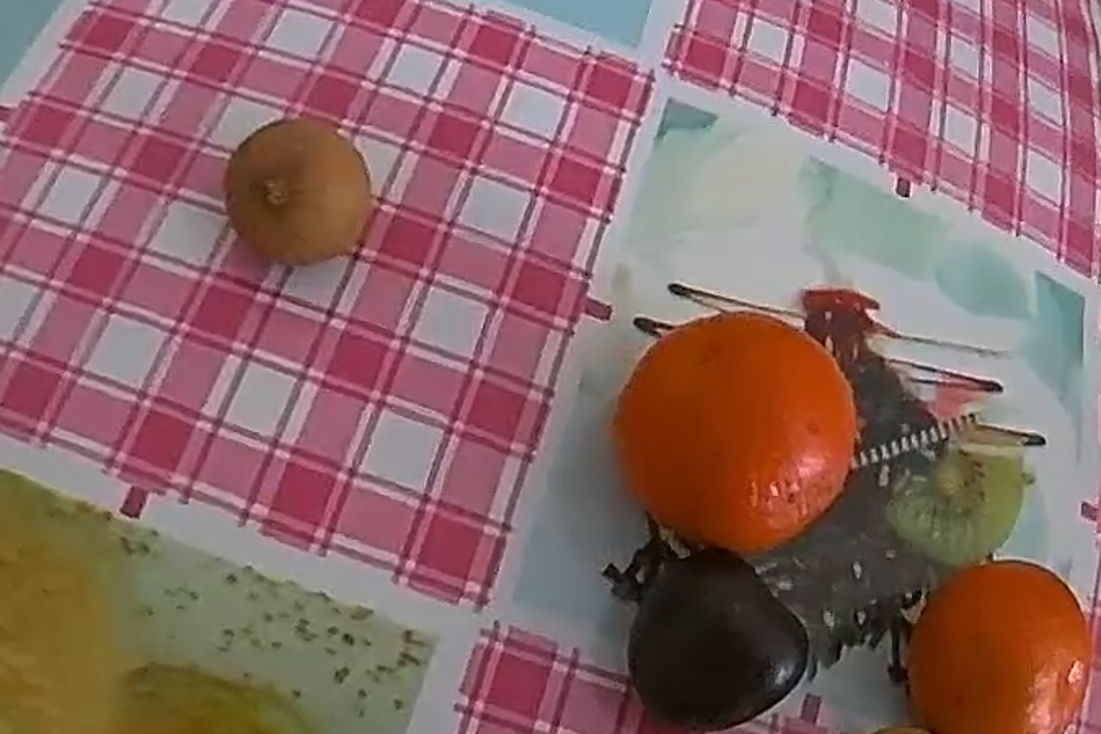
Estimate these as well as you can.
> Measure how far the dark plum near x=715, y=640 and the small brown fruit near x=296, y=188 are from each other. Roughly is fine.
About 0.10 m.
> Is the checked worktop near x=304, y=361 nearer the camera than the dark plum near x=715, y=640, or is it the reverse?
The dark plum.
